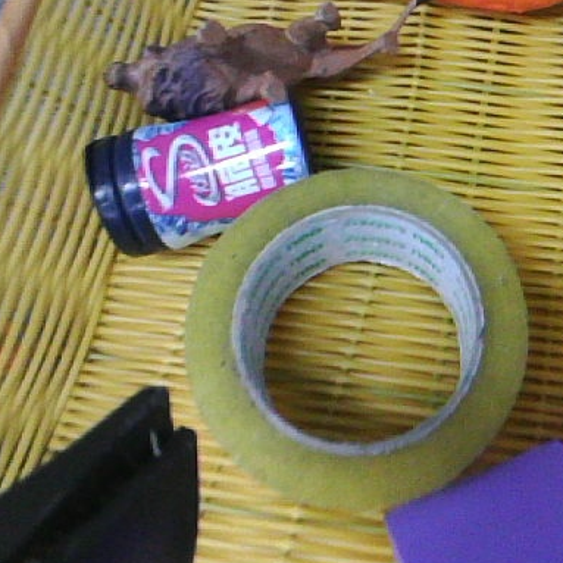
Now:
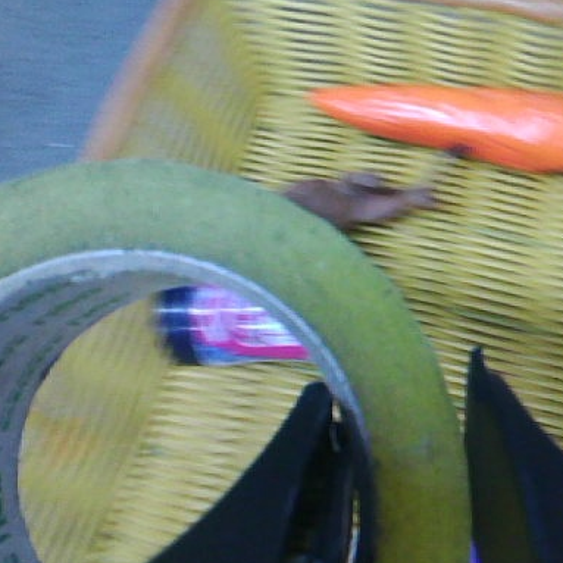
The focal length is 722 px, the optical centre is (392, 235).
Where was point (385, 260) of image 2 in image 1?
[351, 126]
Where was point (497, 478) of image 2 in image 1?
on the gripper
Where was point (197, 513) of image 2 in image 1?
hidden
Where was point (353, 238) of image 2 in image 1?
[315, 101]
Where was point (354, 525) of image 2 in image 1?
on the gripper
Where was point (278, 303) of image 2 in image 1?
moved
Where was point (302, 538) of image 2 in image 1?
on the gripper
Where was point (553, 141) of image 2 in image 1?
out of view
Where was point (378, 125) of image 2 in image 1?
out of view
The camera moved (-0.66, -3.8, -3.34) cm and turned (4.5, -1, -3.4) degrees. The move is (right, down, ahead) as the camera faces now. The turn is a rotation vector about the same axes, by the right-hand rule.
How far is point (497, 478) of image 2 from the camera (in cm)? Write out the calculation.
Same point in image 1: it moves with the camera, so can't triangulate
Estimated depth ~ 8.3 cm
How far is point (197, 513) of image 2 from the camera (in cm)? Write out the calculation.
Same point in image 1: hidden, so can't triangulate
Estimated depth ~ 31.1 cm
